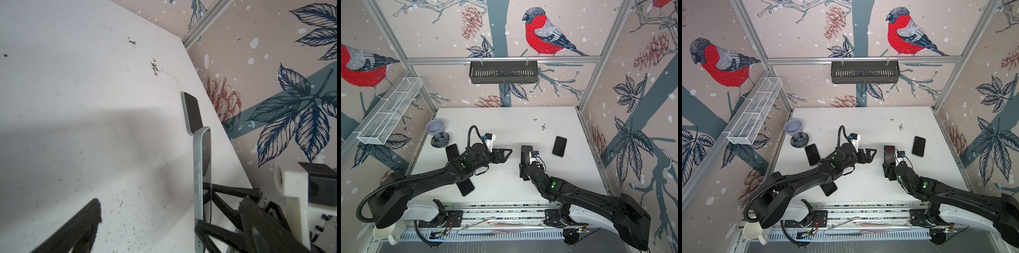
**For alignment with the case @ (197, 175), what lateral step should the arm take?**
right by 3.4 centimeters

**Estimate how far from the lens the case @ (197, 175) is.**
16.7 centimeters

